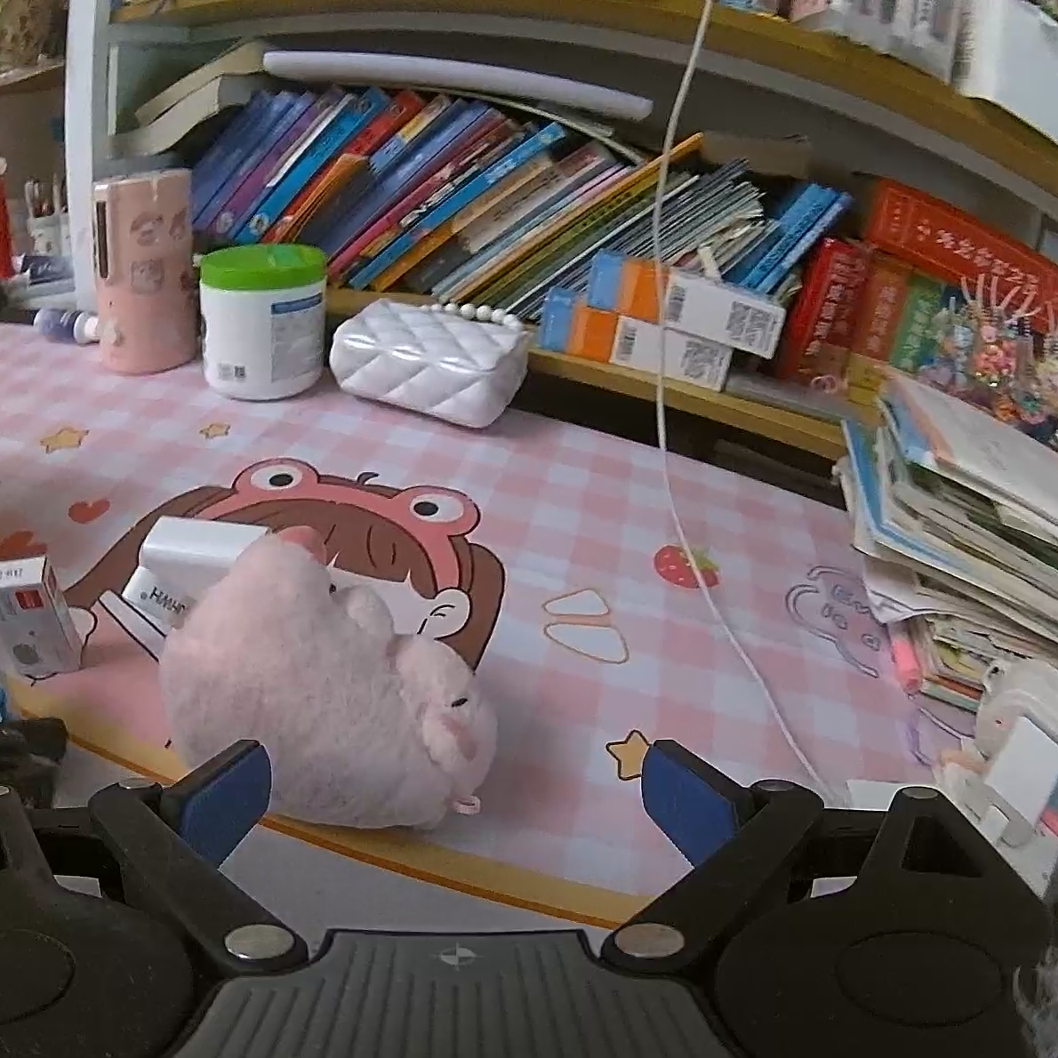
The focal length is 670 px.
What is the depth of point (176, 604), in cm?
28.1
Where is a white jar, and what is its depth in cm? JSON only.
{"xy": [261, 294], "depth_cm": 39.9}
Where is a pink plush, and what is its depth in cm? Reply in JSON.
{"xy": [375, 728], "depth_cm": 18.5}
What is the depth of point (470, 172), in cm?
46.0
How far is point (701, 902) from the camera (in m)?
0.062
